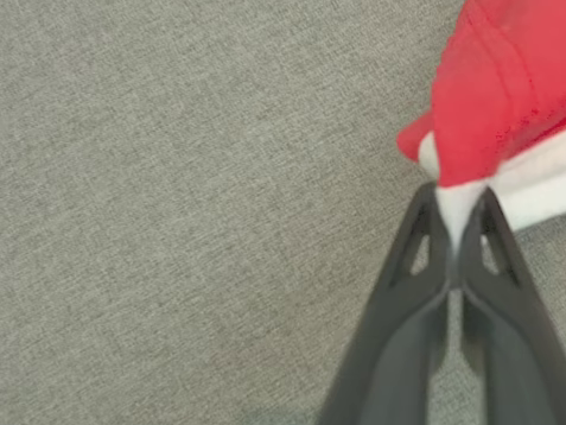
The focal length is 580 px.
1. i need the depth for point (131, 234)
9.4 inches
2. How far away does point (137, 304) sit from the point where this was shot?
9.2 inches
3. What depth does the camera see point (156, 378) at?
9.0 inches
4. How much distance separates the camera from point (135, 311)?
9.2 inches
